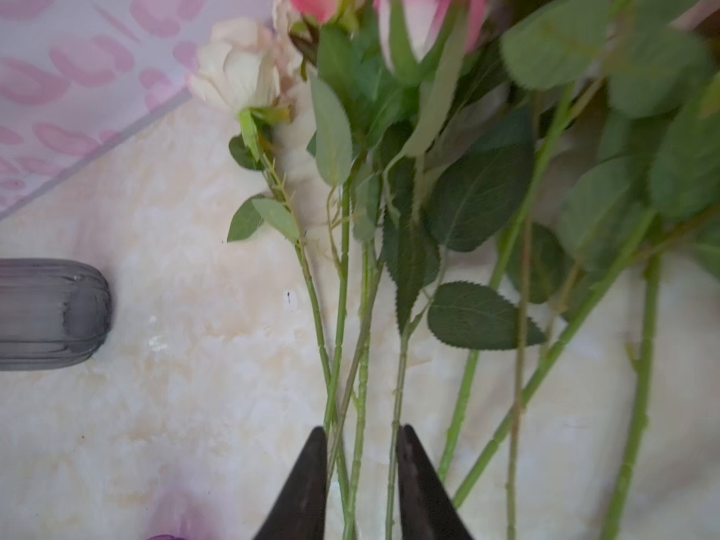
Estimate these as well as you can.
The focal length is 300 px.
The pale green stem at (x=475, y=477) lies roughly 112 mm from the fingertips.
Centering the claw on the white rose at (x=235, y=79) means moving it 86 mm to the left and 105 mm up.
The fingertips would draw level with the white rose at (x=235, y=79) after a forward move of 188 mm.
